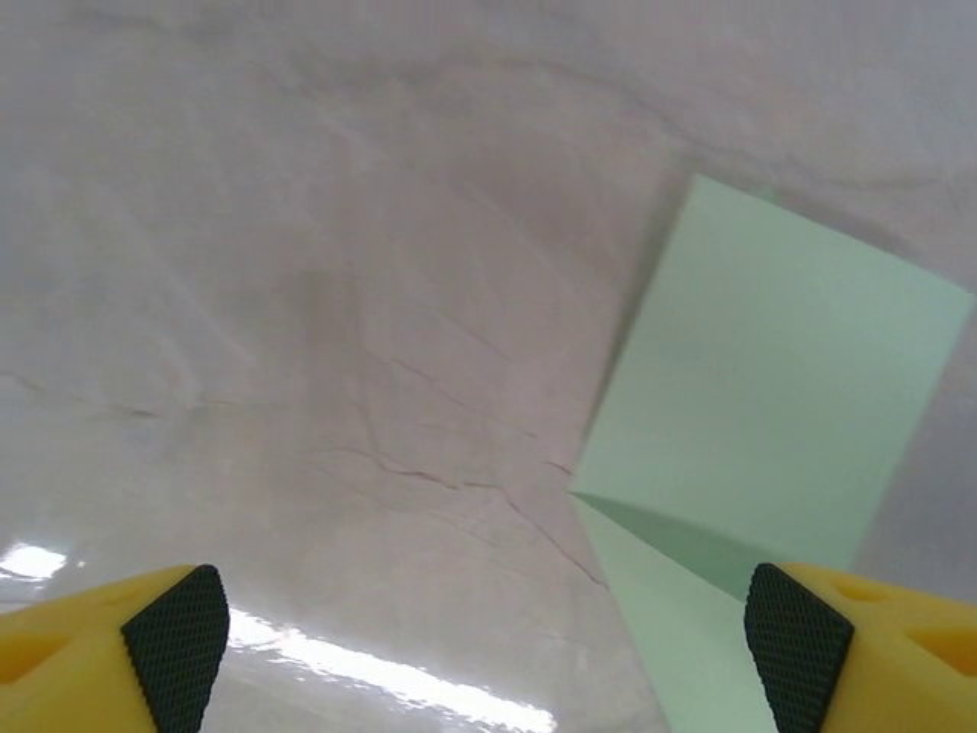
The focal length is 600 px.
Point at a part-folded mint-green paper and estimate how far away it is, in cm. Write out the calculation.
Pixel: (785, 355)
Endpoints: (647, 670), (838, 234)
Size in the image = √((838 - 647)² + (670 - 234)²) = 476 px
Actual size ≈ 15.5 cm
Depth = focal length · actual size / size in the image = 600 · 15.5 / 476 = 19.5 cm
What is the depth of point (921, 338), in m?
0.210
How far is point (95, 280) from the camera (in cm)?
13.8
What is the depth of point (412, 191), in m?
0.157
